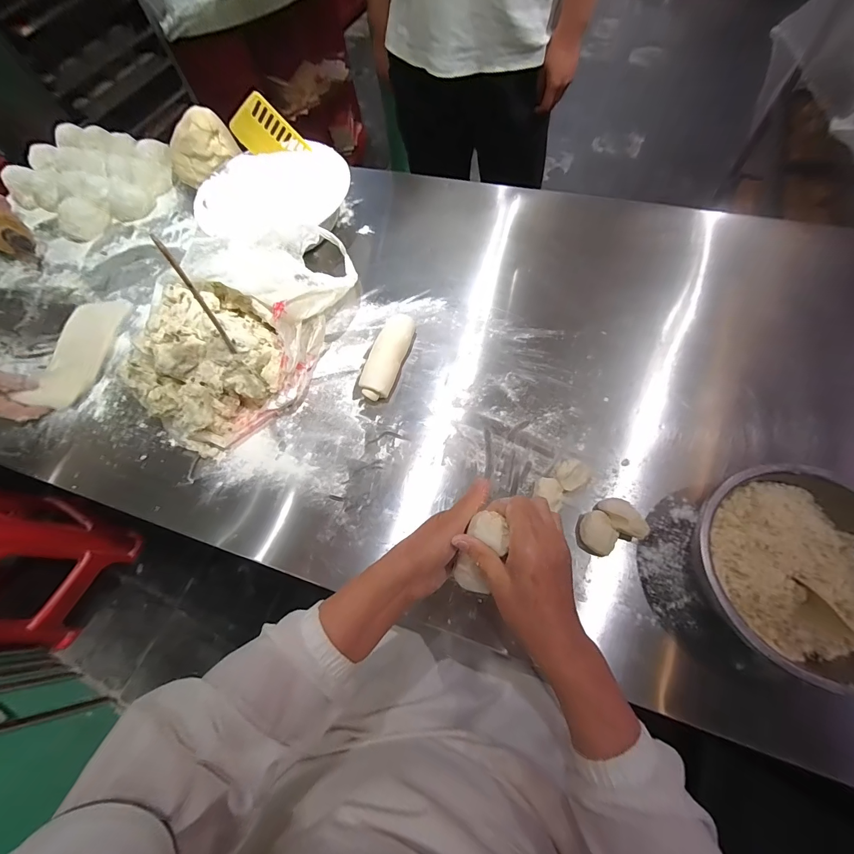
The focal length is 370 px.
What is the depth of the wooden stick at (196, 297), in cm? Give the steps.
Opposite edges: (153, 235), (236, 353)
Physical size ~ 15.7 cm
Apparent size = sqrt((236 - 153)**2 + (353 - 235)**2) = 144 px
Depth = focal length * physical size / apparent size = 370 * 15.7 / 144 = 40.3 cm
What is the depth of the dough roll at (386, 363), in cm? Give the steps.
Opposite edges: (405, 314), (368, 400)
Physical size ~ 14.3 cm
Apparent size = sqrt((405 - 368)**2 + (400 - 314)**2) = 94 px
Depth = focal length * physical size / apparent size = 370 * 14.3 / 94 = 56.3 cm
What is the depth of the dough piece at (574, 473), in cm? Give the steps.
Opposite edges: (558, 483), (586, 465)
Physical size ~ 4.3 cm
Apparent size = sqrt((586 - 558)**2 + (483 - 465)**2) = 33 px
Depth = focal length * physical size / apparent size = 370 * 4.3 / 33 = 48.2 cm
